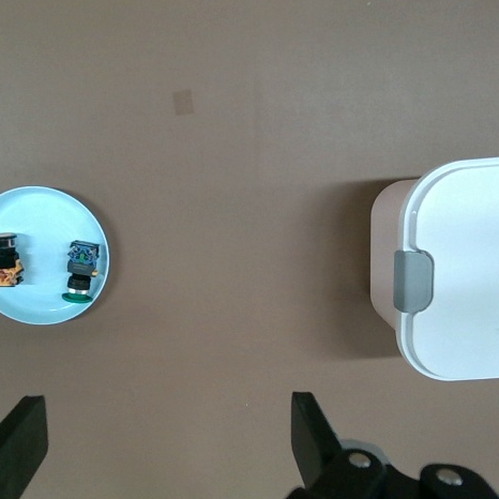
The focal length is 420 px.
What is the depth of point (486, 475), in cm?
64.5
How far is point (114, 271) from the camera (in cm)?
57.0
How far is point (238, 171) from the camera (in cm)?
55.3
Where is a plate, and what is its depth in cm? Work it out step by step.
Position in the image: (46, 217)
Opposite edges: (37, 186), (37, 323)
Size in the image = 323 − 186 = 137 px
Physical size ≈ 18.4 cm
Depth = focal length × physical size ÷ size in the image = 420 × 18.4 ÷ 137 = 56.4 cm
